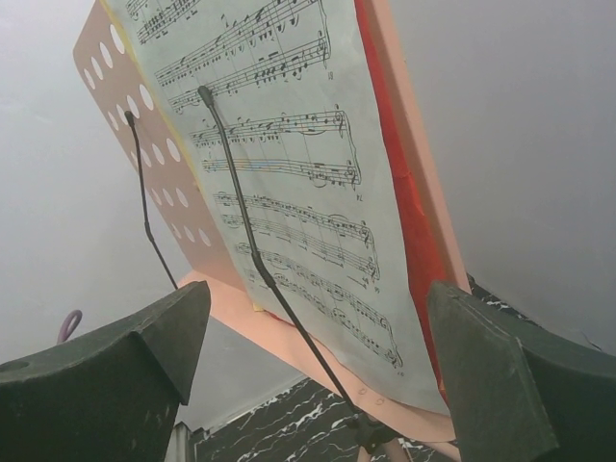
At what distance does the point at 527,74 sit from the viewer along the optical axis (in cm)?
52.6

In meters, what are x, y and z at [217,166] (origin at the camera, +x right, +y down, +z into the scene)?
(-0.059, -0.042, 0.274)

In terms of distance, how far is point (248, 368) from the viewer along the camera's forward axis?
92.5 centimetres

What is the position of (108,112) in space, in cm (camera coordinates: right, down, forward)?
(-19.4, -11.6, 41.2)

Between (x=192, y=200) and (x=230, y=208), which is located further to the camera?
(x=192, y=200)

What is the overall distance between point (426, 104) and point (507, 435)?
0.765 metres

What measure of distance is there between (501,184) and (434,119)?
18.1cm

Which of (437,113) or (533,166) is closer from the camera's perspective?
(533,166)

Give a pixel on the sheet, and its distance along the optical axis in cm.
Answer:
(299, 192), 20.3 cm

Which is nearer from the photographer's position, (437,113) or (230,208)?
(230,208)

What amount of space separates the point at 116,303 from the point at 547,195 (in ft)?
2.499

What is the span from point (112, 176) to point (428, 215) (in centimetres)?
68.9

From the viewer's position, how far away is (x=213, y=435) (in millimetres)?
869

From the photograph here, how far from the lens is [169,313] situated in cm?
11.1

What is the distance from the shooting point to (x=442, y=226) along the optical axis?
15.3cm

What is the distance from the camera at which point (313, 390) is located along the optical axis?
86.1 cm

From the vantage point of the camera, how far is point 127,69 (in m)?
0.319

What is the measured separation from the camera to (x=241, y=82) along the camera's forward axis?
202mm
